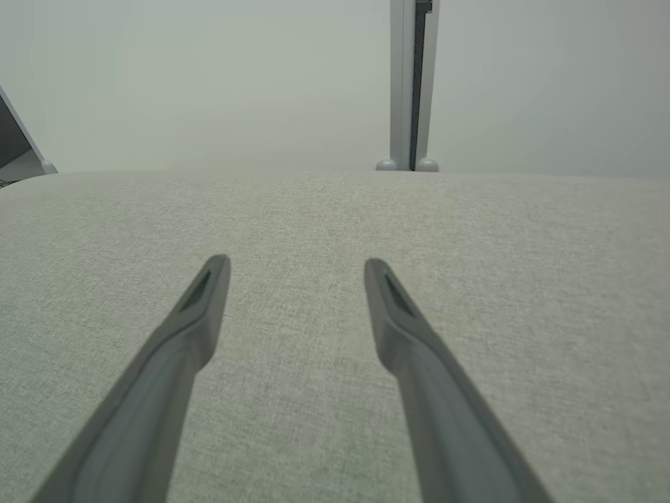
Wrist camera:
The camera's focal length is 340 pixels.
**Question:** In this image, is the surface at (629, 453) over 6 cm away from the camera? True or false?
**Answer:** True

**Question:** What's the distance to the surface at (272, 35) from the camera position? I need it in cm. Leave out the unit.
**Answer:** 54.7

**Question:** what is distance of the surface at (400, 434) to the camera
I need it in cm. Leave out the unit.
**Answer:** 14.7

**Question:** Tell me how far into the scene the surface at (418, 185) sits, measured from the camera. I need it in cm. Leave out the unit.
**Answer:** 33.3

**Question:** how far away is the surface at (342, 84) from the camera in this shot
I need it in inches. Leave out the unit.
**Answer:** 22.6

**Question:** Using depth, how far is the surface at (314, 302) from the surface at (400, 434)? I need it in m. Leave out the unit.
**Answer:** 0.086

